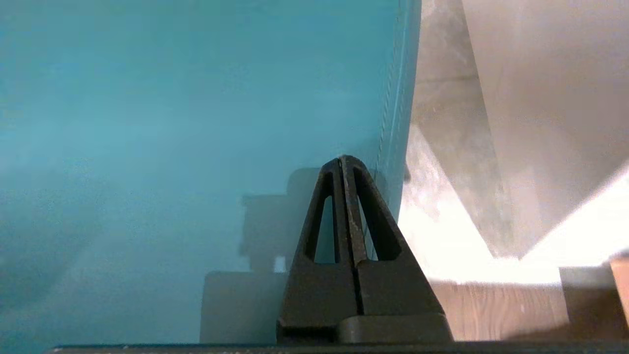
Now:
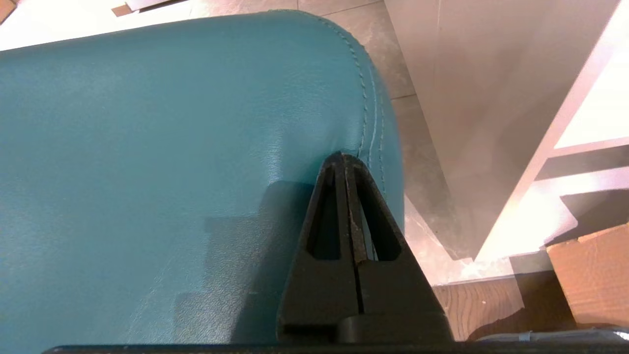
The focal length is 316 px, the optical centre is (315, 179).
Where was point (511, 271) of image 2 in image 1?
[559, 282]
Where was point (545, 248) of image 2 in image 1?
[609, 264]
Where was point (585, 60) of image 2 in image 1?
out of view
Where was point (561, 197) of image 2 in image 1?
out of view
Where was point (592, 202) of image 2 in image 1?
out of view
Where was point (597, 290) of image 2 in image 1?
out of view
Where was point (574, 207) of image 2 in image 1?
out of view
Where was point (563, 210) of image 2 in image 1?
out of view
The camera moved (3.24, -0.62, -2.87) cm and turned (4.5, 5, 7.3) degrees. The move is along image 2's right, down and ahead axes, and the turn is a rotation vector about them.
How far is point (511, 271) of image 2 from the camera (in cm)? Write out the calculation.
Match in image 1: (559, 282)
Lens distortion: small
Without the rotation = (559, 282) rotated by (-4.5, -5, -7.3) degrees = (535, 273)
Parallax in x = 535 - 511 = 24 px
Pixels from centre = 535 - 315 = 220 px
Depth = (focal length · move right - pixels from centre · move ahead) / parallax = (316 · 3.24 - 220 · (-2.87)) / 24 = (1023.84 - (-631.4)) / 24 = 1655.24 / 24 = 69.0 cm
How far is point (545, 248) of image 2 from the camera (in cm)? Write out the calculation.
Match in image 1: (609, 264)
Lens distortion: small
Without the rotation = (609, 264) rotated by (-4.5, -5, -7.3) degrees = (575, 249)
Parallax in x = 575 - 545 = 30 px
Pixels from centre = 575 - 315 = 260 px
Depth = (focal length · move right - pixels from centre · move ahead) / parallax = (316 · 3.24 - 260 · (-2.87)) / 30 = (1023.84 - (-746.2)) / 30 = 1770.04 / 30 = 59.0 cm
